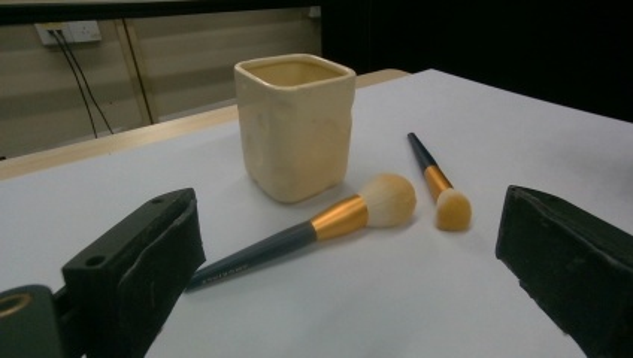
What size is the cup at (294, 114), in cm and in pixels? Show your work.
Physical size ≈ 13.7 cm
Endpoints: (294, 54), (294, 202)
Size in pixels = 202 - 54 = 148 px
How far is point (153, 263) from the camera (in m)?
0.069
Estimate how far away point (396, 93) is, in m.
0.540
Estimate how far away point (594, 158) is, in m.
0.381
